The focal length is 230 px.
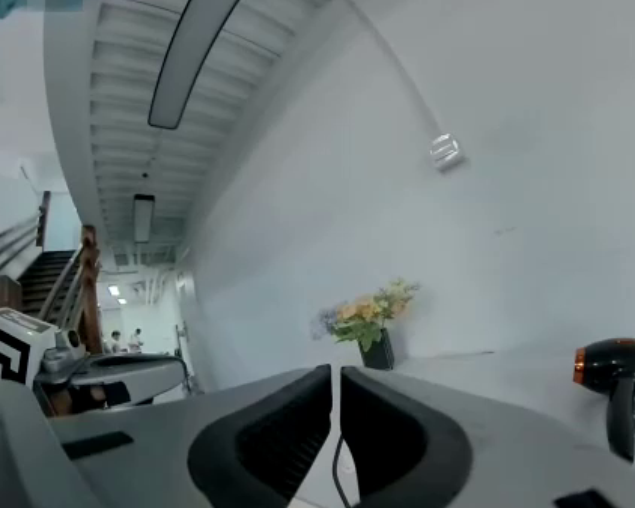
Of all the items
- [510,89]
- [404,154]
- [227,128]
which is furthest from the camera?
[227,128]

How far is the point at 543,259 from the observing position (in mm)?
413

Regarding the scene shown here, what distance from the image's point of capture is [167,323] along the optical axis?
379.4 centimetres

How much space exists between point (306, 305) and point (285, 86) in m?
1.31

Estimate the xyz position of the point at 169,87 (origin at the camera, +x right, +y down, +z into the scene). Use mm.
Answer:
(-844, -921, 986)

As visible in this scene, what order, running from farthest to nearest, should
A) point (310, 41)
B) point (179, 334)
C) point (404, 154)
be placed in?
point (179, 334) > point (310, 41) > point (404, 154)

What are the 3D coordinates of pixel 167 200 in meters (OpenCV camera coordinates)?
(-1.948, -0.685, 2.645)

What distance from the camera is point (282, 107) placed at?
1236 mm

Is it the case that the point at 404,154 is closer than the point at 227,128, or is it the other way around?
the point at 404,154

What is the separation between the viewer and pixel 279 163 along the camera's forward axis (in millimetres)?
1253

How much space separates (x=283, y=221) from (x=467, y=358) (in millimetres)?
1036

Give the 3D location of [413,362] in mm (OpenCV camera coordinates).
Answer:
(302, 352, 650)

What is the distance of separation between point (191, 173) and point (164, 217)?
1111 mm

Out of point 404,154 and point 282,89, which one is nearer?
point 404,154

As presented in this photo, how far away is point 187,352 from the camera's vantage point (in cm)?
339.7

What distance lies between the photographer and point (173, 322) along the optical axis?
3.78 m

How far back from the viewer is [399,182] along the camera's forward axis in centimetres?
71.5

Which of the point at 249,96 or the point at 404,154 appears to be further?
the point at 249,96

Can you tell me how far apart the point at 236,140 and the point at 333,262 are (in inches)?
57.14

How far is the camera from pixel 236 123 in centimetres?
174.9

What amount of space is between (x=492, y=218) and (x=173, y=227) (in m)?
3.88

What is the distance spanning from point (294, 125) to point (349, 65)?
43.2 cm

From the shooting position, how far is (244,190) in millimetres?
1595
